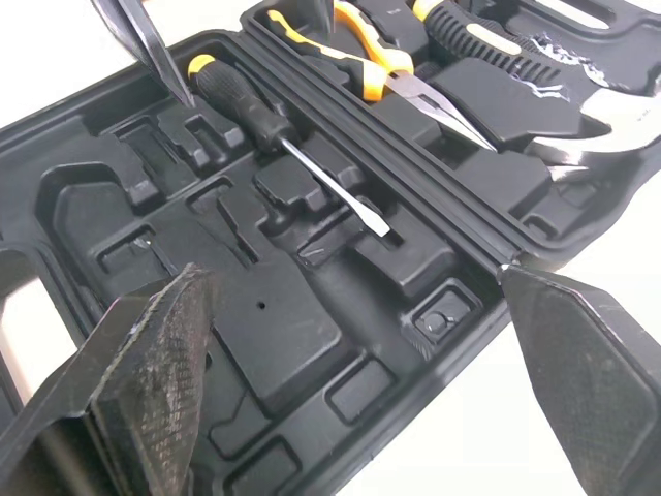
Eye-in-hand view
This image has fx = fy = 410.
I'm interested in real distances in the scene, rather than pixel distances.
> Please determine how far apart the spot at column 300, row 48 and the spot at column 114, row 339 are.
0.216 meters.
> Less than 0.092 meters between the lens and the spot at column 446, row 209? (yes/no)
No.
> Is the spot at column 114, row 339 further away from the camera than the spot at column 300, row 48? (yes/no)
No.
